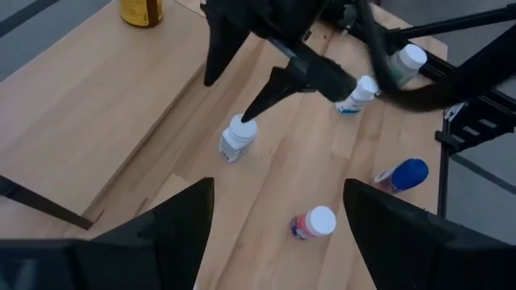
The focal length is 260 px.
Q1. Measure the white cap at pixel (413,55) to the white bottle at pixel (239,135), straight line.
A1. 16.2 inches

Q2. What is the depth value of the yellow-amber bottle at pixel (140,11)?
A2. 16.5 inches

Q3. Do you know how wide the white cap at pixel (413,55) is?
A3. 2.0 inches

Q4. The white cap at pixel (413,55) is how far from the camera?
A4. 20.6 inches

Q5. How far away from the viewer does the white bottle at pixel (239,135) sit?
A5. 14.5 inches

